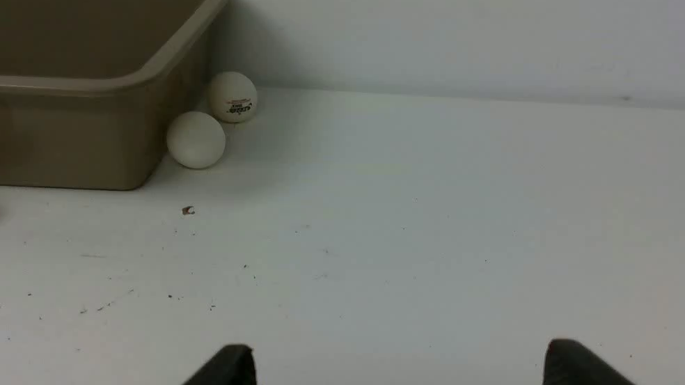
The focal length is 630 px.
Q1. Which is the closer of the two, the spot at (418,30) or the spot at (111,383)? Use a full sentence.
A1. Of the two, the spot at (418,30) and the spot at (111,383), the one nearest the camera is the spot at (111,383).

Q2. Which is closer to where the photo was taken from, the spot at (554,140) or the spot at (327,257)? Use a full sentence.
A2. Between the spot at (554,140) and the spot at (327,257), the one closer to the camera is the spot at (327,257).

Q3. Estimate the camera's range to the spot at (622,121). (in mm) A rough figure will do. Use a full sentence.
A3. From where the picture was taken, the spot at (622,121) is about 542 millimeters away.

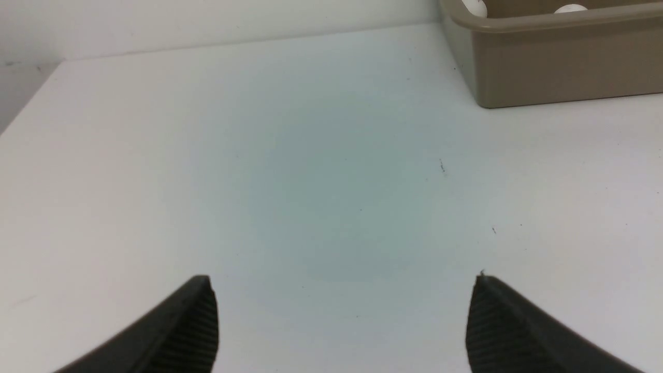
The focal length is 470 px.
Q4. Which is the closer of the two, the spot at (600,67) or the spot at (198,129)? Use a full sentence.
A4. Of the two, the spot at (600,67) and the spot at (198,129), the one nearest the camera is the spot at (600,67).

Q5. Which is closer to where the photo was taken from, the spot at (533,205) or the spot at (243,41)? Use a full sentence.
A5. Between the spot at (533,205) and the spot at (243,41), the one closer to the camera is the spot at (533,205).

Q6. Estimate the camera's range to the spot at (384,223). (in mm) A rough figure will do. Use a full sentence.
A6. From where the picture was taken, the spot at (384,223) is about 324 millimeters away.

